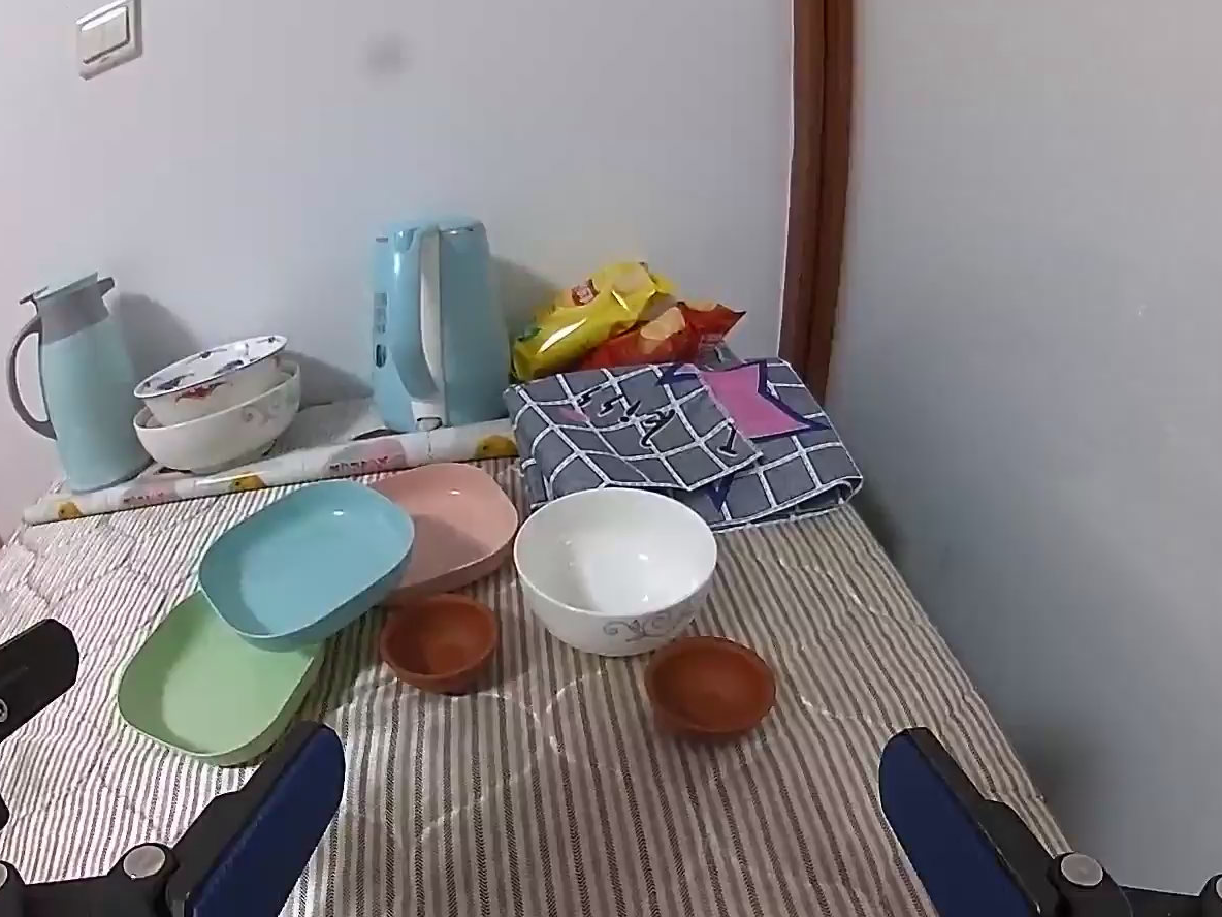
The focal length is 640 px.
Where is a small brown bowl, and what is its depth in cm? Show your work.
Position in the image: (710, 689)
Endpoints: (646, 687), (774, 687)
Size in pixels = 774 - 646 = 128 px
Actual size ≈ 7.1 cm
Depth = focal length · actual size / size in pixels = 640 · 7.1 / 128 = 35.5 cm
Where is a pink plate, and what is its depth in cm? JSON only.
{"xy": [463, 516], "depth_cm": 49.7}
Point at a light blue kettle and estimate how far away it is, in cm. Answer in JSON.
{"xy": [441, 335], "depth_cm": 53.8}
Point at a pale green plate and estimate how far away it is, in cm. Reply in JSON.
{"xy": [217, 698], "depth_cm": 34.7}
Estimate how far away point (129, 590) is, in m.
0.430
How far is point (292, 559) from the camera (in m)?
0.407
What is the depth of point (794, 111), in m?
0.589
